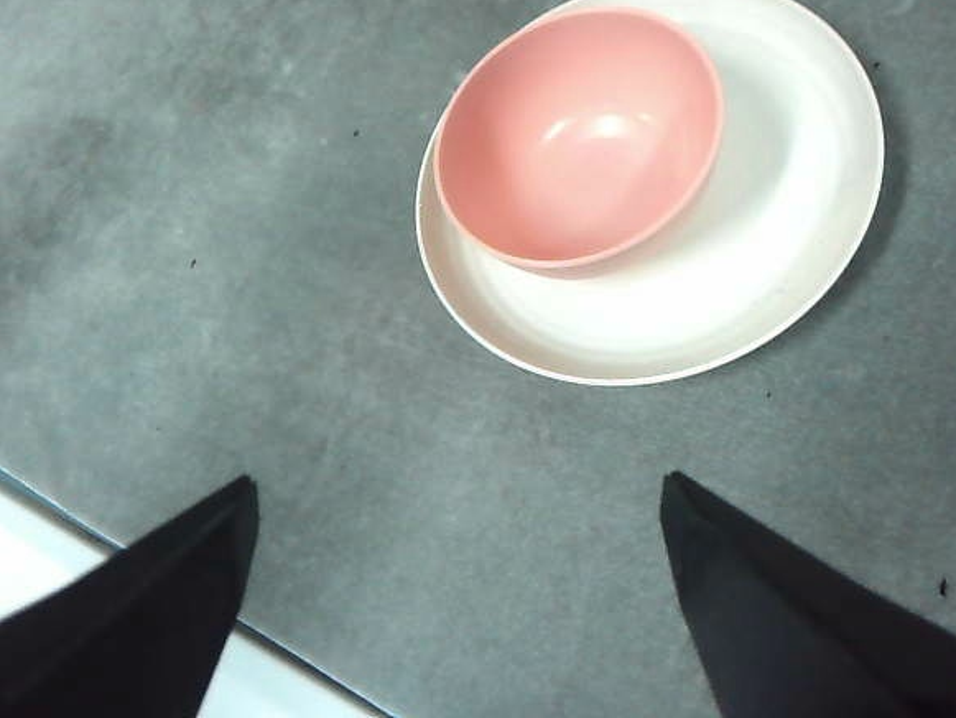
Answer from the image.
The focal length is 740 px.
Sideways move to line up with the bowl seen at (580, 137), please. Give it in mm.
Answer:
61 millimeters right.
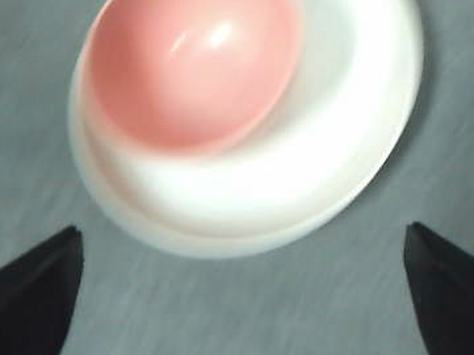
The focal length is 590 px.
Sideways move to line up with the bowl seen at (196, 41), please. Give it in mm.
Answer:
30 millimeters left.
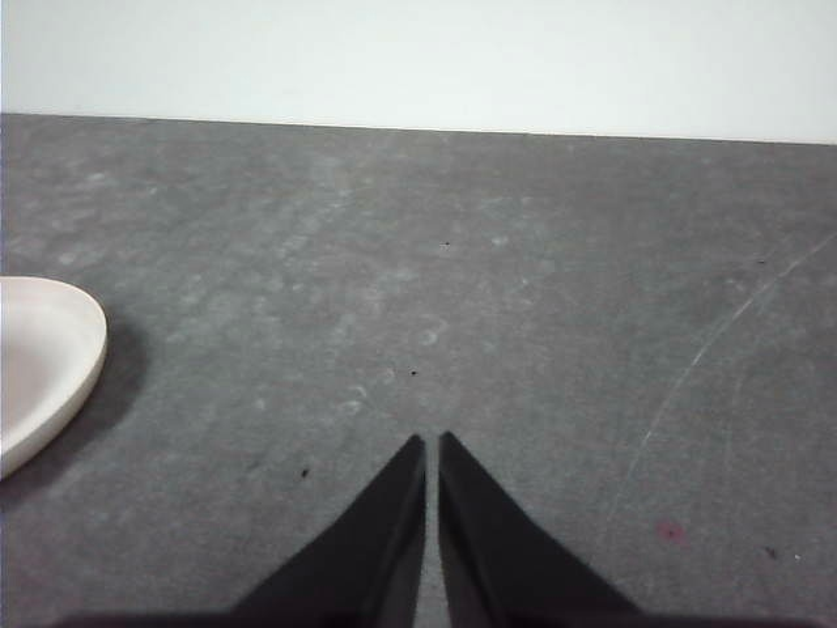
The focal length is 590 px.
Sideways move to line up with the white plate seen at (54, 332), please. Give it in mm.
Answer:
238 millimeters left.
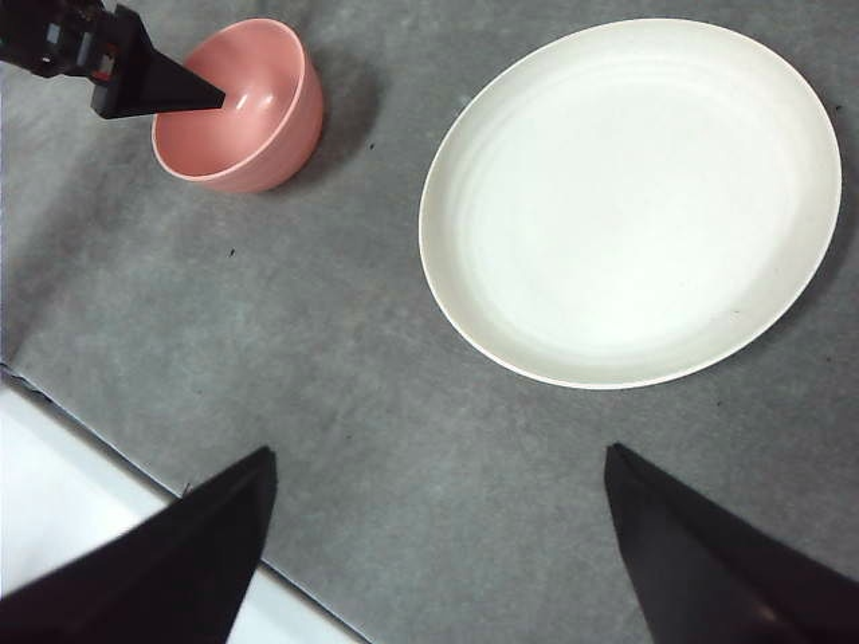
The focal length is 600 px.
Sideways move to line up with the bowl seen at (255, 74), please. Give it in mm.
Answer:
138 millimeters left.
